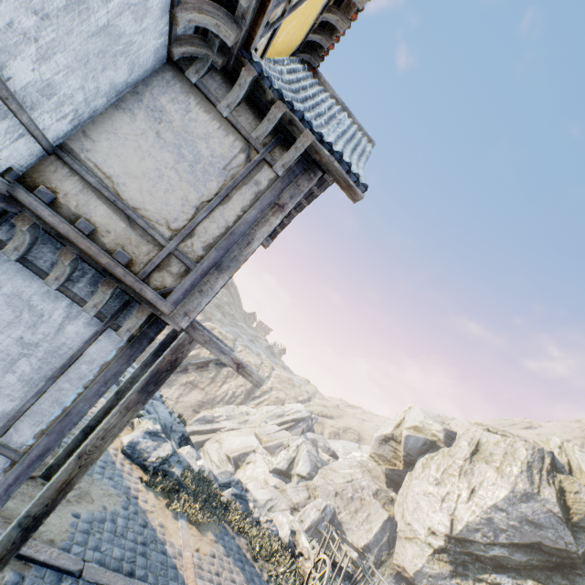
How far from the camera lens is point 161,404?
41.8 ft

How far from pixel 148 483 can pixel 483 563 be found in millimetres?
25868

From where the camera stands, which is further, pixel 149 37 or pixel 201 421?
pixel 201 421

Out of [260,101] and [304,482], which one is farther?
[304,482]

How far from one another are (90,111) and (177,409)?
40.6m

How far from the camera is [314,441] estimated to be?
3697cm

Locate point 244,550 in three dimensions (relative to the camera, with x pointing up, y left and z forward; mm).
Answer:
(-7290, 1355, 8258)

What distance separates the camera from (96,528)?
5.55 m

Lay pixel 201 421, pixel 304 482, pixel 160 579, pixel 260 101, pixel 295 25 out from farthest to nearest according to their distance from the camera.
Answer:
pixel 201 421
pixel 304 482
pixel 160 579
pixel 295 25
pixel 260 101

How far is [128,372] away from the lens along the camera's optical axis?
13.6m

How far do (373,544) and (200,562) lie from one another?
24439 millimetres

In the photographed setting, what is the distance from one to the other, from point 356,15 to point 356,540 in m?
32.3

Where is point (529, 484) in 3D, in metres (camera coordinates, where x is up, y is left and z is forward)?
(-14.49, -17.87, 22.03)

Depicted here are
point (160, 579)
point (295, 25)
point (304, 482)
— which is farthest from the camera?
point (304, 482)

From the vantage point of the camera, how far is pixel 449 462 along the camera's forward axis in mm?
26828

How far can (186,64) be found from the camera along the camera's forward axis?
3.66 meters

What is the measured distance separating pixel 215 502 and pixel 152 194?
939cm

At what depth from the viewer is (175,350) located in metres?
4.16

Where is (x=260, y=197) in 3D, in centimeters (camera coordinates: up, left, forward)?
(130, 43, 403)

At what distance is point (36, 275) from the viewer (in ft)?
11.8

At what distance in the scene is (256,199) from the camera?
158 inches

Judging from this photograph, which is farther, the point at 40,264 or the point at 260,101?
the point at 260,101

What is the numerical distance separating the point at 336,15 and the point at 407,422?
3701 cm
